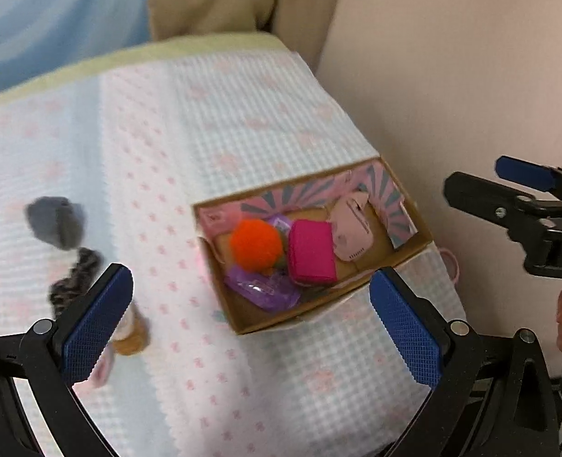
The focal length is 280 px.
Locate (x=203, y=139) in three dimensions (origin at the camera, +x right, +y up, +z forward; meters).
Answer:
(-0.138, 0.157, 0.475)

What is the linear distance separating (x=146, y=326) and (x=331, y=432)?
290 millimetres

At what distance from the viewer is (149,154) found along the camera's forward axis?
43.8 centimetres

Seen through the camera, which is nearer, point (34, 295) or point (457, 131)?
point (34, 295)

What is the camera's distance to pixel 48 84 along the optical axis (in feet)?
1.488

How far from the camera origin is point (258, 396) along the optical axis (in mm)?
323

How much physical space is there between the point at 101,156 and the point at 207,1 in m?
0.504

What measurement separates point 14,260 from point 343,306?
20.63 inches

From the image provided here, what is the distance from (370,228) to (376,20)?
54.7cm

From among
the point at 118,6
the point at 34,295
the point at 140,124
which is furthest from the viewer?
the point at 118,6

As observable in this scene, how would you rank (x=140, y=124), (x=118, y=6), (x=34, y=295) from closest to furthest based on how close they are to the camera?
(x=34, y=295)
(x=140, y=124)
(x=118, y=6)

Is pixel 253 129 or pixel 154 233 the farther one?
pixel 253 129

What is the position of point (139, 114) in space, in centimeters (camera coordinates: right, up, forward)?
(-27.3, 21.8, 46.9)

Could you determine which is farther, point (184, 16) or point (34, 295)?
point (184, 16)

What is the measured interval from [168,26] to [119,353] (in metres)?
0.777

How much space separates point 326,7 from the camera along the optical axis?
0.637 meters

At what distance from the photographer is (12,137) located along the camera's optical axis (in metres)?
0.374

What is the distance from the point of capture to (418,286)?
434 millimetres

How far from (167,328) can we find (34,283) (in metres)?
0.225

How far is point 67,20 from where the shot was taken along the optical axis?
494 millimetres

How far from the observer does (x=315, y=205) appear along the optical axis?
16.53 inches

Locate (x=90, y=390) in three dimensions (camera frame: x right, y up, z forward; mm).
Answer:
(-241, -227, 267)

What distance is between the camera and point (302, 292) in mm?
379
